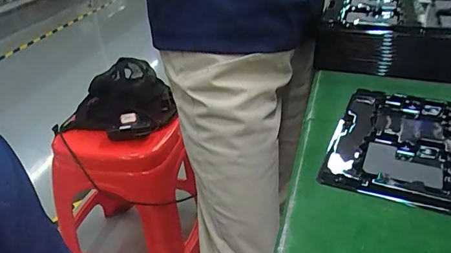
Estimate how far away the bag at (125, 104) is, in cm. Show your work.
Opposite edges: (69, 117), (174, 117)
Actual size ≈ 28.0 cm
Apparent size = 174 − 69 = 105 px
Focal length ≈ 410 px
Depth = focal length × actual size ÷ apparent size = 410 × 28.0 ÷ 105 = 109.3 cm
